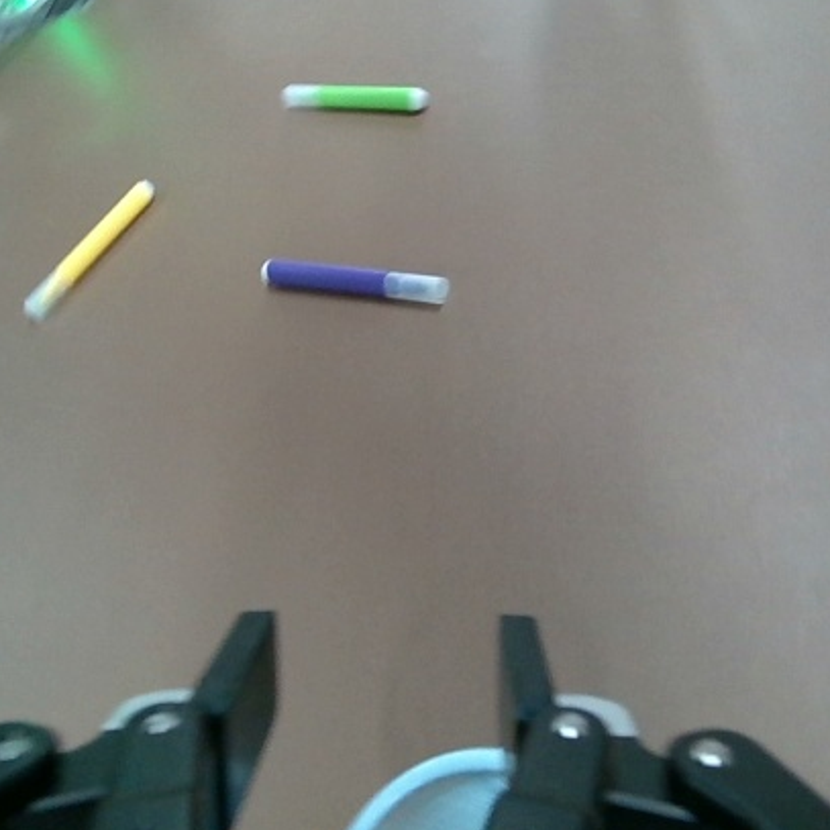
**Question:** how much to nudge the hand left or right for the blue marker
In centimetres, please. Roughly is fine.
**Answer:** 7 cm to the left.

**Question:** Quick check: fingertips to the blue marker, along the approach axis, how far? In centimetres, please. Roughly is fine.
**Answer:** 34 cm.

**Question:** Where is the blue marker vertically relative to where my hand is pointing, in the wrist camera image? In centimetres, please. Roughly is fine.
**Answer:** 8 cm up.

